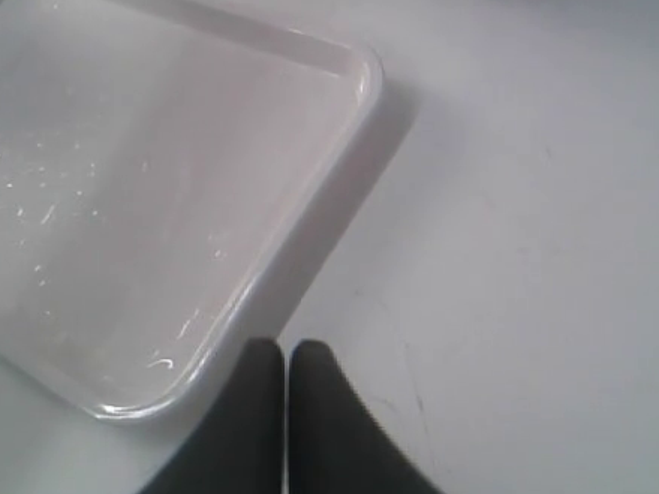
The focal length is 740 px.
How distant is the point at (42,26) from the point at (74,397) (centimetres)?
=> 21.0 centimetres
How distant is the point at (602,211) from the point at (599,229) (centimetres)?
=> 0.7 centimetres
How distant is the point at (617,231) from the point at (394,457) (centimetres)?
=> 19.8 centimetres
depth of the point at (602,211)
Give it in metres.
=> 0.264 metres
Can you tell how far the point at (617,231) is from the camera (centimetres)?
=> 25.9 centimetres
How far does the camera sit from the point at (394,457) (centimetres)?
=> 8.5 centimetres
